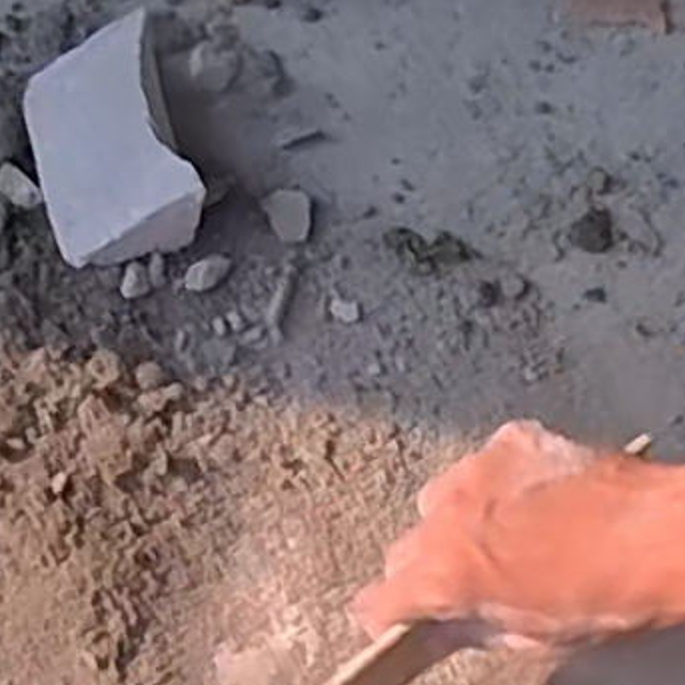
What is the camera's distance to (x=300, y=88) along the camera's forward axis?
2.185 feet

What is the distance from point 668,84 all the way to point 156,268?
30.6 cm

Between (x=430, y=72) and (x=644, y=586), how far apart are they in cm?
36.2

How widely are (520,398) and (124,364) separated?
0.674ft

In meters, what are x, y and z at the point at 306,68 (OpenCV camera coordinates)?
(-0.020, -0.154, 0.670)

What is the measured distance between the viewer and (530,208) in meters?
0.647

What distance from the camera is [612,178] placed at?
2.147 feet

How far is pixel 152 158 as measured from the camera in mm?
582

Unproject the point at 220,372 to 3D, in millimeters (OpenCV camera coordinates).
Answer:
(-63, 16, 604)

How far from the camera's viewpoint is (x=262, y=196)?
638 millimetres

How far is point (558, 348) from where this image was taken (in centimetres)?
62.3

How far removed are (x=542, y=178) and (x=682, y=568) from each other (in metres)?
0.306

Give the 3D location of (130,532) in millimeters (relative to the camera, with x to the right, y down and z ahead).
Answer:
(-105, 94, 577)

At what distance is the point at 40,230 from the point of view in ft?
2.039

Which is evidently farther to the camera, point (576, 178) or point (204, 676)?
point (576, 178)

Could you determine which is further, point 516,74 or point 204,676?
point 516,74

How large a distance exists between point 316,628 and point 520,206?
0.252m

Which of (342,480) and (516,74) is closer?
(342,480)

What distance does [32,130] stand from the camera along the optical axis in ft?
2.040

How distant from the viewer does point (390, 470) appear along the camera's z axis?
596mm

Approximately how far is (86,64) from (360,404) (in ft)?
0.729
